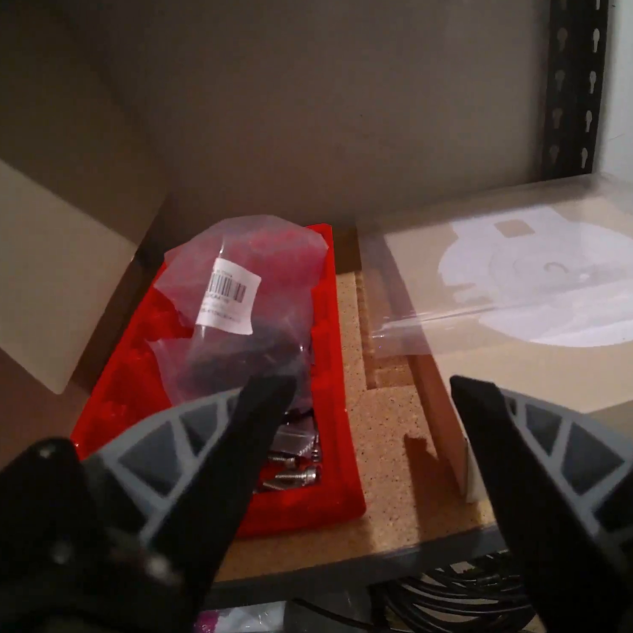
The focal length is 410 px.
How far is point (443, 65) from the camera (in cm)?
37.2
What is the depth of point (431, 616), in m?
0.384
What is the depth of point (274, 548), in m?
0.166
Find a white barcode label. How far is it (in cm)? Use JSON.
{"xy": [234, 285], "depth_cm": 18.5}
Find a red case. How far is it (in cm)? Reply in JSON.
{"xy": [128, 394], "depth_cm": 17.2}
